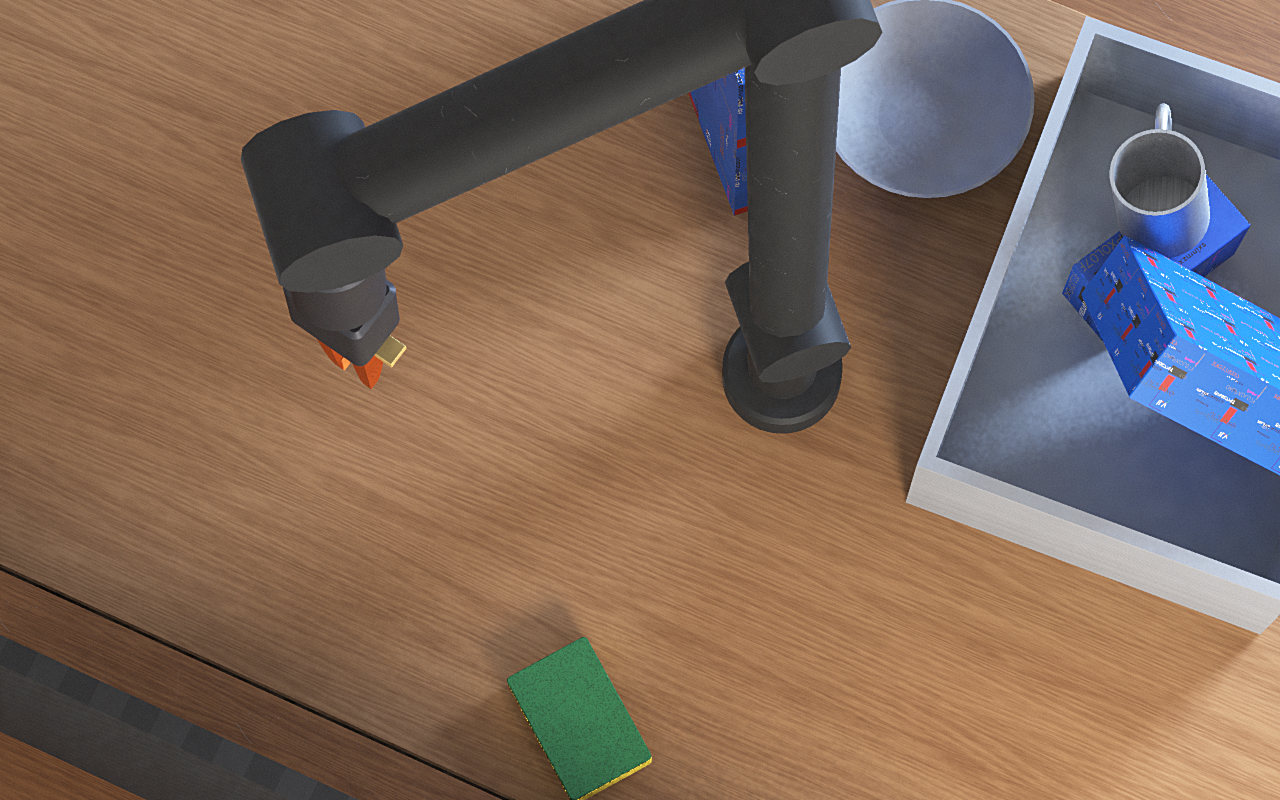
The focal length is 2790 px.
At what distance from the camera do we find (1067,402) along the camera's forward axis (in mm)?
2281

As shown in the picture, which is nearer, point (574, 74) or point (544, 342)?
point (574, 74)

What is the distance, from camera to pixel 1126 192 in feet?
7.349

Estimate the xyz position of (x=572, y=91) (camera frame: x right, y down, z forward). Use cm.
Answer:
(-3.7, -17.1, 154.8)

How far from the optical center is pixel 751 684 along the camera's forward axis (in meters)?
2.226

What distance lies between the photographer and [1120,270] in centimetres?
217.2

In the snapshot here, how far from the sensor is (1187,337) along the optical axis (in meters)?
2.060

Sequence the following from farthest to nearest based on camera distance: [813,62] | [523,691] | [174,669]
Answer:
[174,669]
[523,691]
[813,62]

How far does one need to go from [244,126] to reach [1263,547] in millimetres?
914

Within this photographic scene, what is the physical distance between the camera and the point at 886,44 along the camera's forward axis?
2.353 meters

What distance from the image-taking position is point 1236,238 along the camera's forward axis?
2251mm

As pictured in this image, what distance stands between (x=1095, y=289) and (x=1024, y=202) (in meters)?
0.088

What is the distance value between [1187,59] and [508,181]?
0.566 m

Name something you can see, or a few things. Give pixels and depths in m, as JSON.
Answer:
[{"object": "mug", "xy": [1161, 189], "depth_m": 2.243}, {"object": "sponge", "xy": [579, 720], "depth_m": 2.192}]

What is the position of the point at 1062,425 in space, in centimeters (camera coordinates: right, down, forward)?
(34.4, 2.1, 227.6)

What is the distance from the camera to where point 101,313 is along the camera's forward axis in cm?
232.2

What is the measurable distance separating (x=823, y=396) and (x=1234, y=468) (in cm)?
33.9

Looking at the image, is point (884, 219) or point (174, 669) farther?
point (174, 669)
